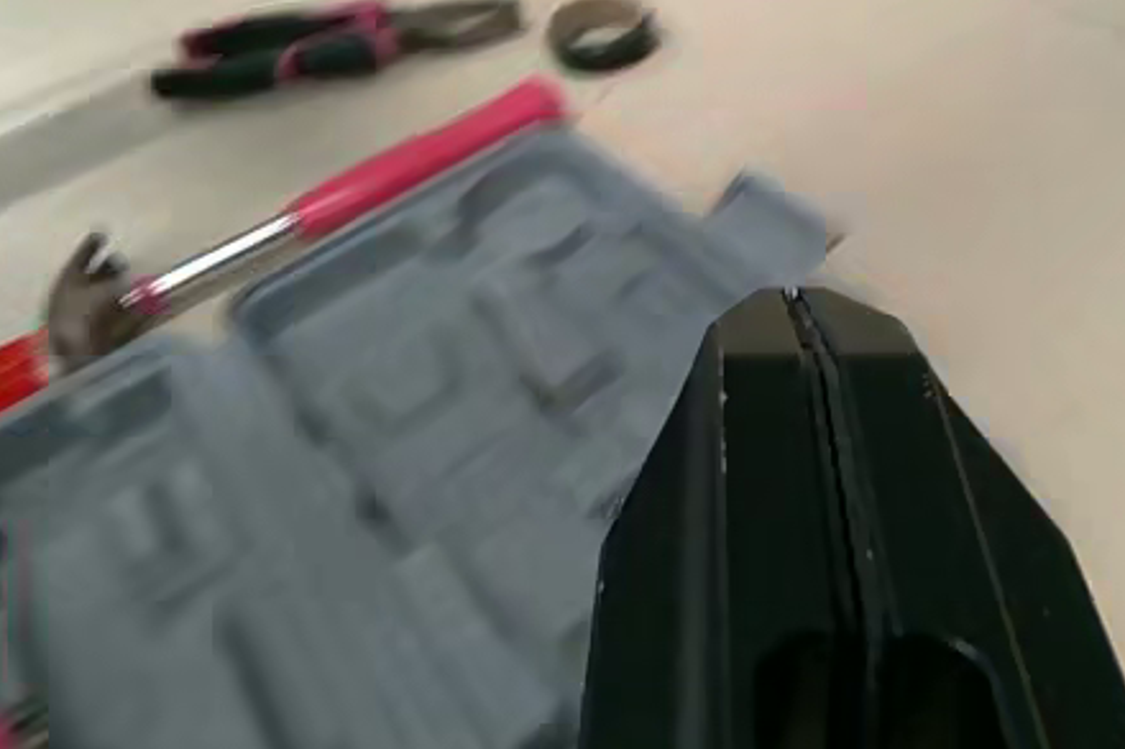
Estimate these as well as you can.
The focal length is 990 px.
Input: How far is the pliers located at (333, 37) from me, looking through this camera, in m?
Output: Somewhere near 0.414 m.
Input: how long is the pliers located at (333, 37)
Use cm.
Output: About 15.9 cm.
